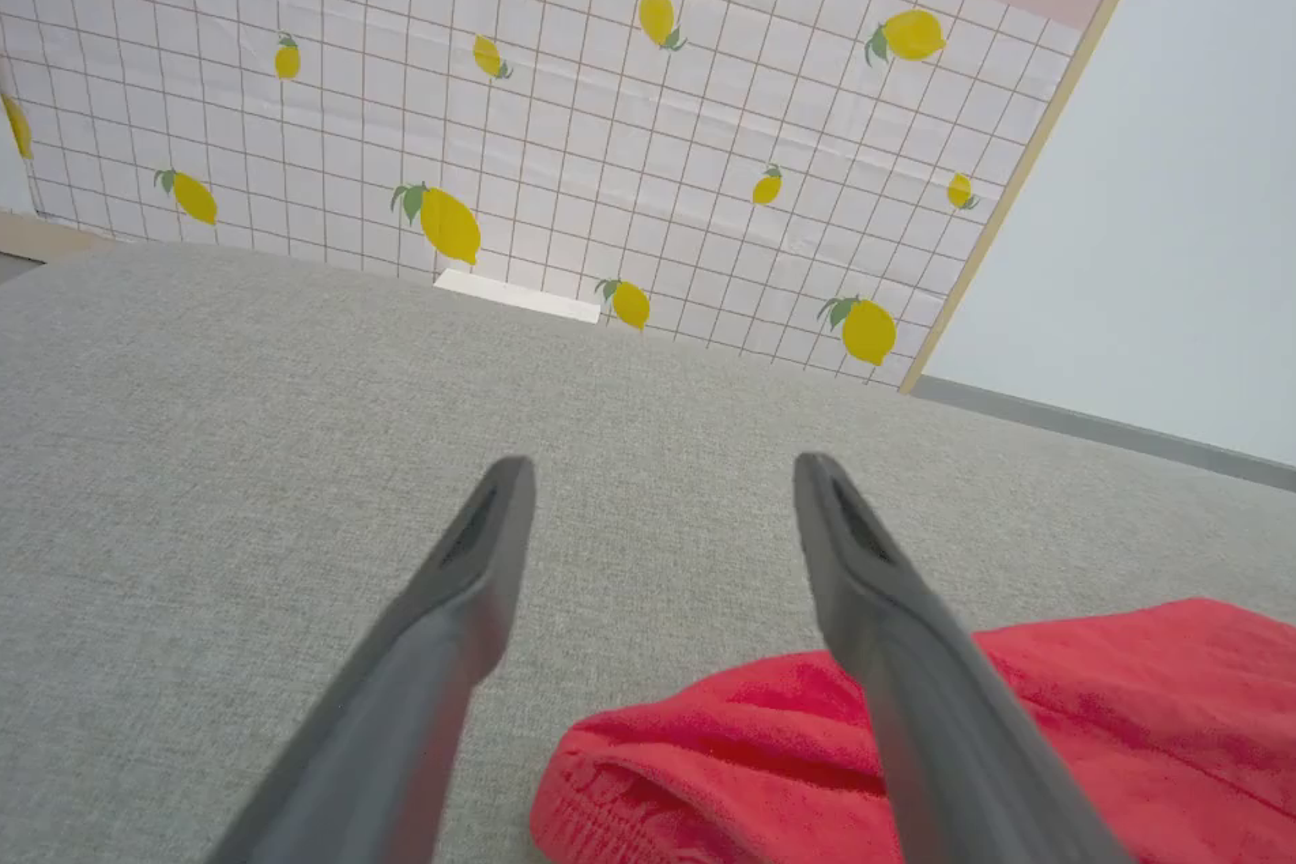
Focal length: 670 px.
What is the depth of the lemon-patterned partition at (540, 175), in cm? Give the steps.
Physical span ~ 130.1 cm
Endpoints: (29, 175), (1014, 175)
Span in pixels = 1014 - 29 = 985 px
Distance = focal length * physical span / span in pixels = 670 * 130.1 / 985 = 88.5 cm
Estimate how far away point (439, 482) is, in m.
0.269
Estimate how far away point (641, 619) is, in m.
0.235
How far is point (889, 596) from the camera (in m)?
0.087
